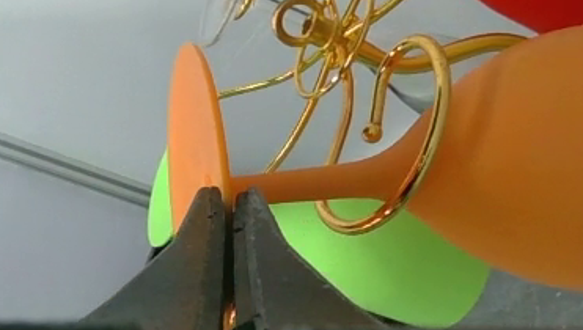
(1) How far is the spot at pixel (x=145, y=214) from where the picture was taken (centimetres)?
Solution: Approximately 111.1 cm
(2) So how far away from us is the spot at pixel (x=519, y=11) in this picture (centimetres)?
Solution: Approximately 33.8 cm
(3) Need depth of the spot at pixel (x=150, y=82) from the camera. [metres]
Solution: Approximately 0.835 m
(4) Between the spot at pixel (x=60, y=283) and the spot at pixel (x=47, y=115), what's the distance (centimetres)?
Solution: Approximately 25.8 cm
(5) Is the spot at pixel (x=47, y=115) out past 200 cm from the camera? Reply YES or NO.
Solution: NO
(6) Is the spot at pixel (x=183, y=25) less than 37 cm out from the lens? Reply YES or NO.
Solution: NO
